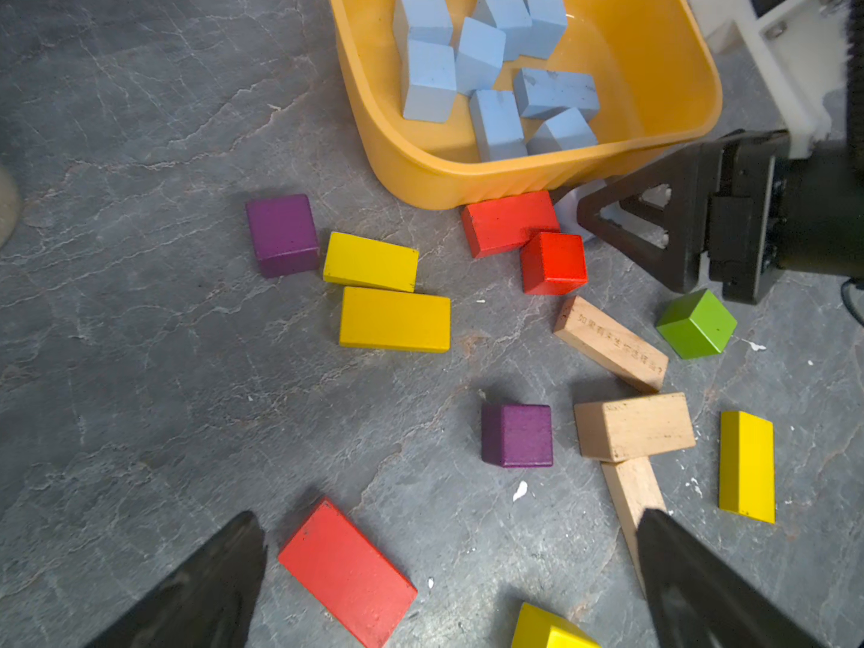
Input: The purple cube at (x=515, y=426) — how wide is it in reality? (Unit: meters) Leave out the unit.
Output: 0.037
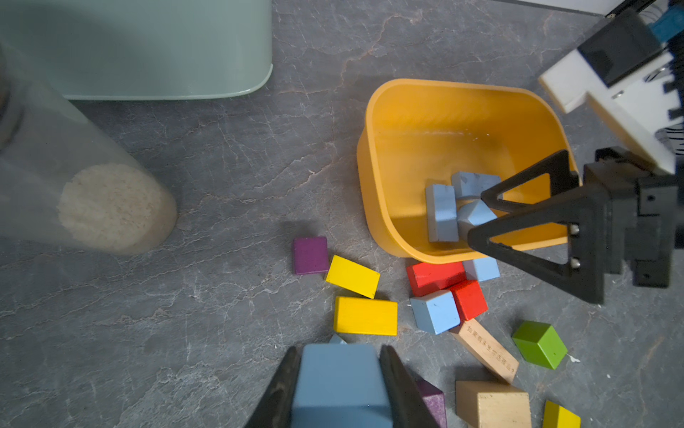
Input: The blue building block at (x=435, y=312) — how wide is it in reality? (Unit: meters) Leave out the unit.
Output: 0.040
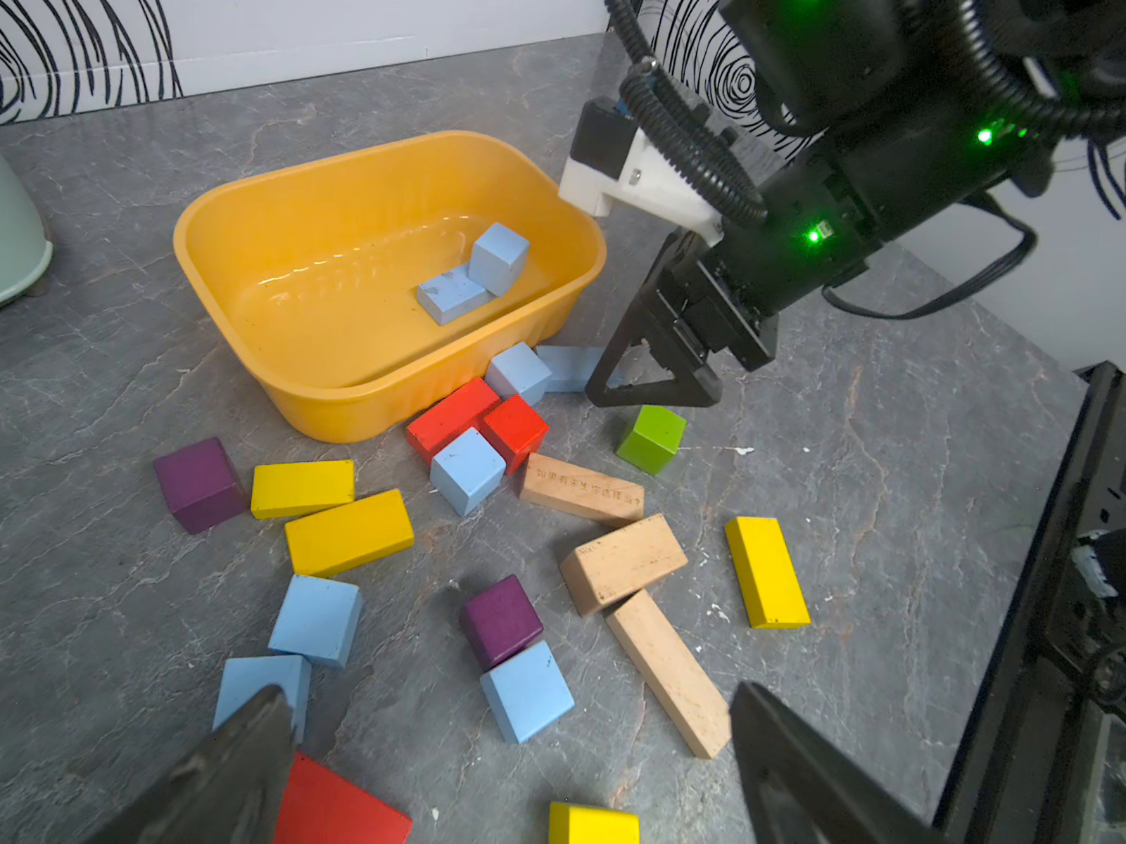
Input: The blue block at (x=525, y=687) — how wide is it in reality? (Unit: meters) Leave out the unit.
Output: 0.034
